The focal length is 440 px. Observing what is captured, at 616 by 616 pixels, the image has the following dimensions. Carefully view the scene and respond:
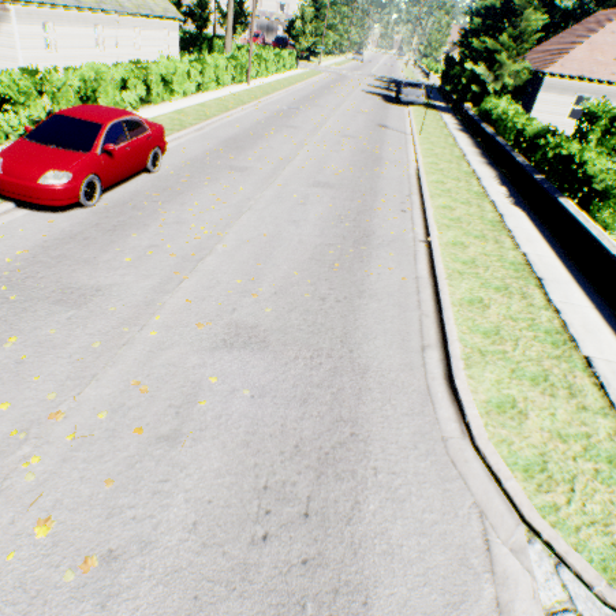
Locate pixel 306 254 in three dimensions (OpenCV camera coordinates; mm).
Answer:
(-55, -1103, 8905)

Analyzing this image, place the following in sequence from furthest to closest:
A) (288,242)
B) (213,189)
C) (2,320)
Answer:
(213,189)
(288,242)
(2,320)

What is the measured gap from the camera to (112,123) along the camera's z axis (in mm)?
9713

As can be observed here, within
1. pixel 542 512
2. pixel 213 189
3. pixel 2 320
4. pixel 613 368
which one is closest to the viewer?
pixel 542 512

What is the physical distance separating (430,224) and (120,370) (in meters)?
8.46

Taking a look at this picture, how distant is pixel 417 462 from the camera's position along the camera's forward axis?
4.94m

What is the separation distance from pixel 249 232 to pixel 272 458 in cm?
579

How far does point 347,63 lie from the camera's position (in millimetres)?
70727

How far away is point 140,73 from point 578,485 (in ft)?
66.2

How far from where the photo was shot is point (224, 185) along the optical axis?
11.8 meters

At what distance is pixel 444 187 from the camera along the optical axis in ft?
46.9

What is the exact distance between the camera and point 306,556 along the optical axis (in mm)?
3889

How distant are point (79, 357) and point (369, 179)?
442 inches

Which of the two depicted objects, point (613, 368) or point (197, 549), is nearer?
point (197, 549)

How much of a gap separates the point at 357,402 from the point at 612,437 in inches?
123

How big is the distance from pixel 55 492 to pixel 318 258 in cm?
613

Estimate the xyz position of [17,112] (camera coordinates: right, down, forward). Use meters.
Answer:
(-9.25, -6.21, 13.05)

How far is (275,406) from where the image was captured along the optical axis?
530 centimetres

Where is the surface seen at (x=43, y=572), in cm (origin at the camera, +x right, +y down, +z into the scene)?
(-209, 208, 341)

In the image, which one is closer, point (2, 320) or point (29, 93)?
point (2, 320)

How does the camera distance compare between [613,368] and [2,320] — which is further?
[613,368]

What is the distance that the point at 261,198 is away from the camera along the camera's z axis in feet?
37.1

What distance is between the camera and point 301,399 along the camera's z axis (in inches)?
215
